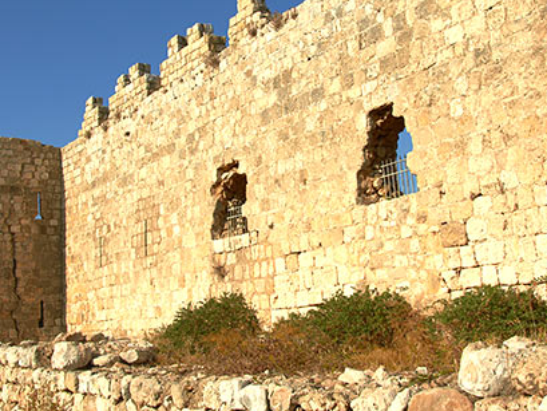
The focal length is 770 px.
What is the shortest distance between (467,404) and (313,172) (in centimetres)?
588

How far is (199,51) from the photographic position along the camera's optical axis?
39.4 feet

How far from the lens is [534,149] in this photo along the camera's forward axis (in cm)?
681

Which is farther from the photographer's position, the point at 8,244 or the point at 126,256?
the point at 8,244

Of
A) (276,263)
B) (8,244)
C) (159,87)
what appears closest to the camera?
(276,263)

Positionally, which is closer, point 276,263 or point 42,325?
point 276,263

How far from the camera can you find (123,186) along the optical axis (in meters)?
14.2

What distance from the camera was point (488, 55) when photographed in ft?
23.7

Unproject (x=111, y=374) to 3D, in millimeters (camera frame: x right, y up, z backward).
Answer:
(-1402, -1459, -6832)

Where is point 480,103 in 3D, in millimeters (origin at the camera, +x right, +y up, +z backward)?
(2016, 987, -7314)

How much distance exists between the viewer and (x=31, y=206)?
16696 mm

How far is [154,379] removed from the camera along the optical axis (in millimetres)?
6166

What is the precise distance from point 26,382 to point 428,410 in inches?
222

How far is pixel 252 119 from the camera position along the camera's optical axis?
34.9ft

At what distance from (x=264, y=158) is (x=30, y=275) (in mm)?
8164

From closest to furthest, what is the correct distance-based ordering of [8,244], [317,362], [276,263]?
[317,362], [276,263], [8,244]

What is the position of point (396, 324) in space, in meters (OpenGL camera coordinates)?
(1.21, -1.16, -7.53)

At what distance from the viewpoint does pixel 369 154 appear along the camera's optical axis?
875 cm

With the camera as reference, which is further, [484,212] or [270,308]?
[270,308]

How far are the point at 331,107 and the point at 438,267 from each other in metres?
2.53

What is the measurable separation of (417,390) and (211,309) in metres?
6.57

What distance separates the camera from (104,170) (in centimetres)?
1495

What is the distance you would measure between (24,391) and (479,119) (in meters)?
5.45
